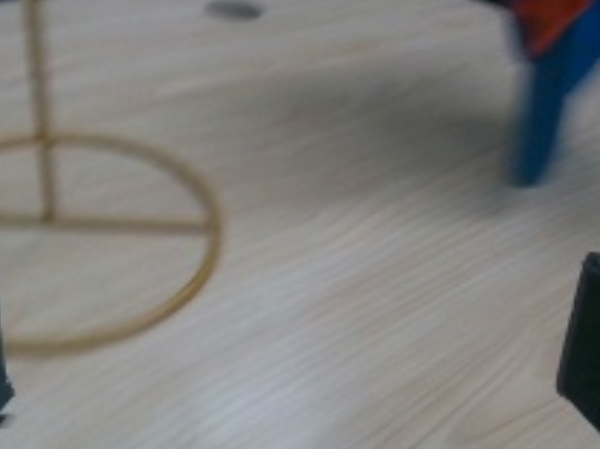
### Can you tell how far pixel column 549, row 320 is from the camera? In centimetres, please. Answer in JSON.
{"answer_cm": 29.7}

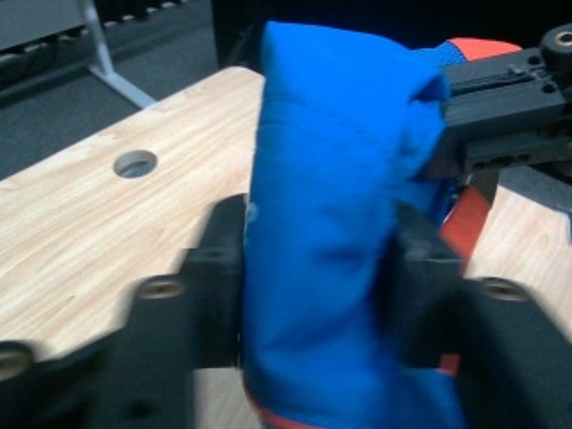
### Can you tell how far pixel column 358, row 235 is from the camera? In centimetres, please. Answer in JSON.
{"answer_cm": 9.4}

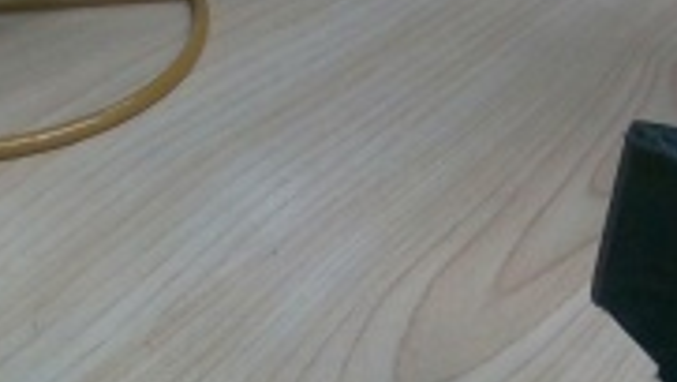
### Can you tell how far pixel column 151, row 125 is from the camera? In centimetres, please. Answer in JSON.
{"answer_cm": 22.5}

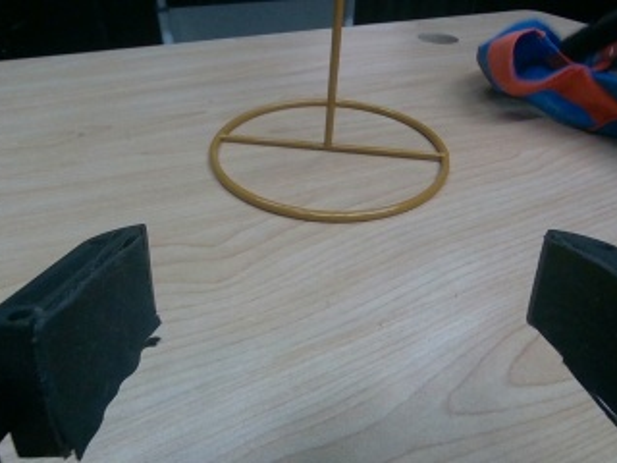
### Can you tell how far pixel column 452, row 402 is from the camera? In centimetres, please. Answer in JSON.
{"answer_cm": 15.0}

